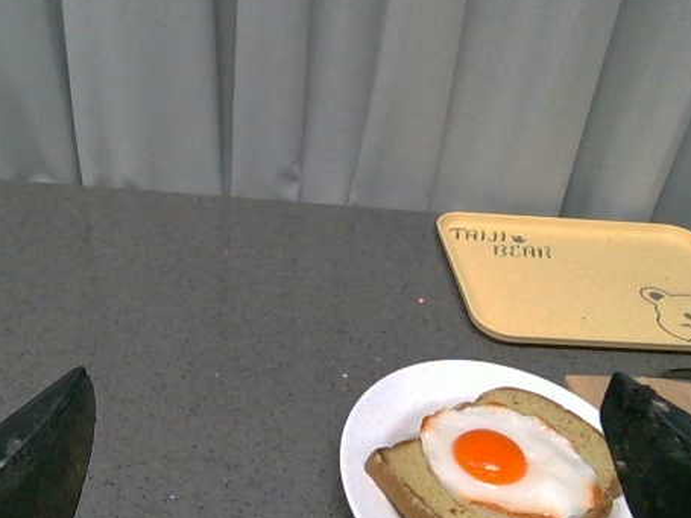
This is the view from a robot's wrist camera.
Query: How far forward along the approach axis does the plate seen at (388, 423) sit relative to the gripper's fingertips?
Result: The plate seen at (388, 423): 233 millimeters.
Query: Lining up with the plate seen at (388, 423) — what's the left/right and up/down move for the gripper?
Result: About 59 millimeters right and 227 millimeters down.
